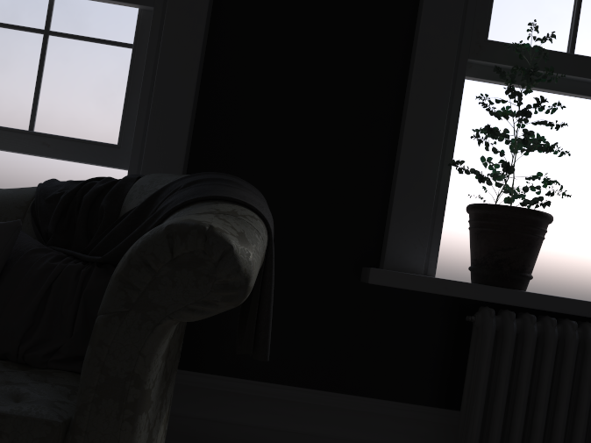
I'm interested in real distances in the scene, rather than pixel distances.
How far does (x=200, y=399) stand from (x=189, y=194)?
147cm

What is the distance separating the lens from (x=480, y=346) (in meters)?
3.19

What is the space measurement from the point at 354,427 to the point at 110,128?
5.71ft

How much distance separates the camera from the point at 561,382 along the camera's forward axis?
10.4 feet

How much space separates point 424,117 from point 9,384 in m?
2.13

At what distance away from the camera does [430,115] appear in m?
3.45

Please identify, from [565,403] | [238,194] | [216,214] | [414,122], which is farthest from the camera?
[414,122]

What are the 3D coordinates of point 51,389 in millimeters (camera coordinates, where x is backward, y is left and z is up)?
(-2063, 651, -447)

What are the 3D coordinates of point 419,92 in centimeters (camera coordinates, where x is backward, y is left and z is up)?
(-345, -55, 57)

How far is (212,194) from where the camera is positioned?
226 centimetres

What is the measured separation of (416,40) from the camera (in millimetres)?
3489

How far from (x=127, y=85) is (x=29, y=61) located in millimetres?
454

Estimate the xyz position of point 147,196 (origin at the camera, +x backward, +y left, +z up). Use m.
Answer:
(-2.62, 0.50, 0.08)

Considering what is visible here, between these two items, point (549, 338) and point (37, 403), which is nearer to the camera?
point (37, 403)

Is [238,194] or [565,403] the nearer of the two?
[238,194]

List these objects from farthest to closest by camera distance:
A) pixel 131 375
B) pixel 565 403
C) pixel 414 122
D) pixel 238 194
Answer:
pixel 414 122
pixel 565 403
pixel 238 194
pixel 131 375

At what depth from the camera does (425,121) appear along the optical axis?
136 inches

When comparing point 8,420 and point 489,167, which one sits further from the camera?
point 489,167

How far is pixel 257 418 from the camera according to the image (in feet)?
11.4

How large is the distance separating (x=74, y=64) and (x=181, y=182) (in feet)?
4.35

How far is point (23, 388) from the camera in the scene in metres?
2.02

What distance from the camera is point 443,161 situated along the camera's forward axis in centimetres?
349

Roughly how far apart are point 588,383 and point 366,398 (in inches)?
37.7
